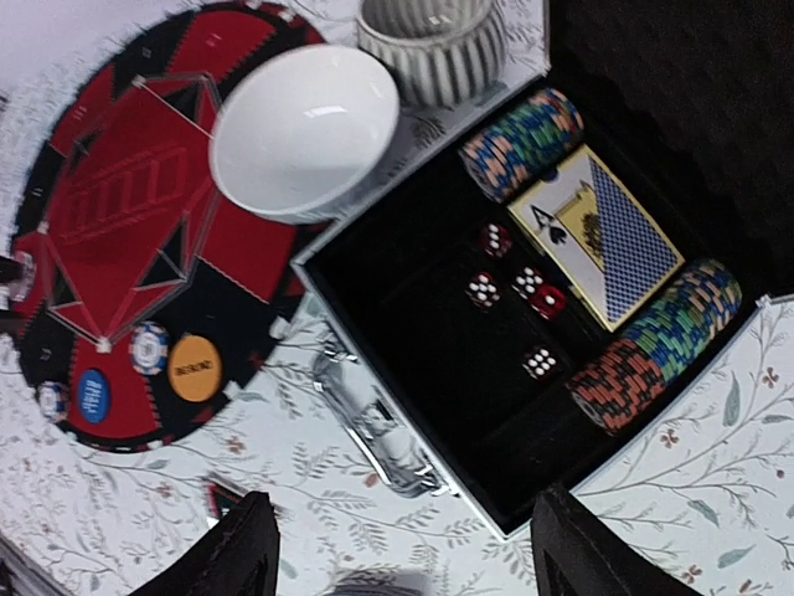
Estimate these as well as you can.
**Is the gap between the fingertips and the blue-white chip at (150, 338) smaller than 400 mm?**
Yes.

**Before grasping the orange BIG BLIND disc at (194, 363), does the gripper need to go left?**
Yes.

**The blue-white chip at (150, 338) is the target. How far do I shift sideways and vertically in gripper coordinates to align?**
194 mm to the left, 66 mm down.

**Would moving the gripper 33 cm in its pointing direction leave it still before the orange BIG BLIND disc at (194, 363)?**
No.

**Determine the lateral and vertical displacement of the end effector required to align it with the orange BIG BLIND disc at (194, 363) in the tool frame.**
152 mm to the left, 79 mm down.

